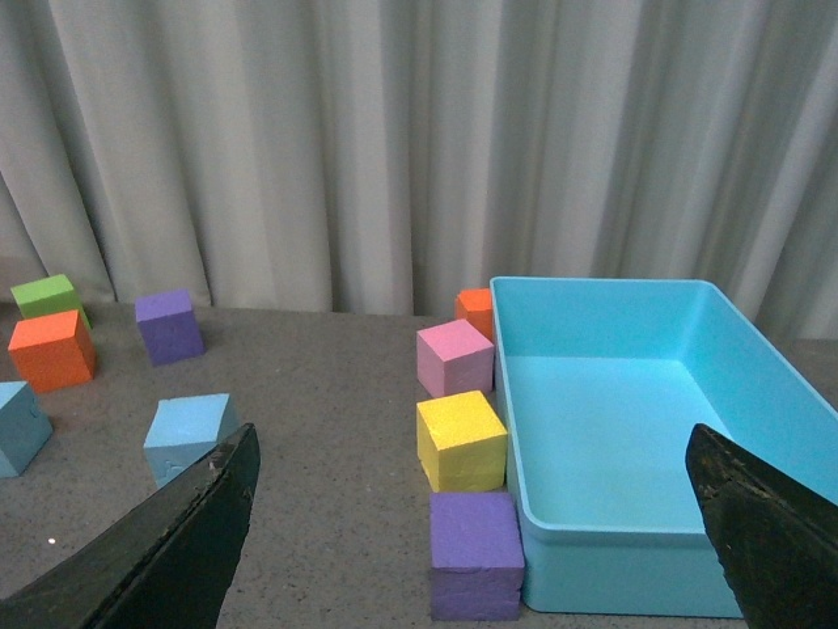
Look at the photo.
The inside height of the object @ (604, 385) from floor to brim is 10 cm.
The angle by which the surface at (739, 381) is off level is 87°.
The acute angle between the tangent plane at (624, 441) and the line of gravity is 90°.
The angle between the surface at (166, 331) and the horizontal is 90°.
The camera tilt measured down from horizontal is 30°.
